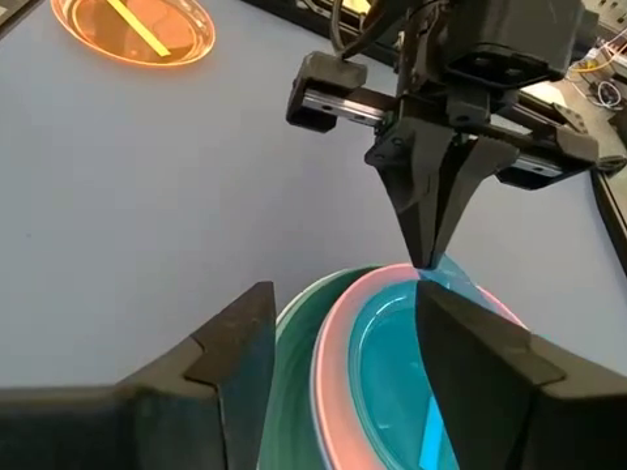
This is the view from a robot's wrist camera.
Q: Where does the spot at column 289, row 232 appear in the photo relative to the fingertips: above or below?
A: In the photo, the spot at column 289, row 232 is above the fingertips.
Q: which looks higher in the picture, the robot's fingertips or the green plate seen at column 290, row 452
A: The robot's fingertips are higher in the picture.
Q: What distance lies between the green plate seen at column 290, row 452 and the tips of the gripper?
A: Something like 15.6 centimeters.
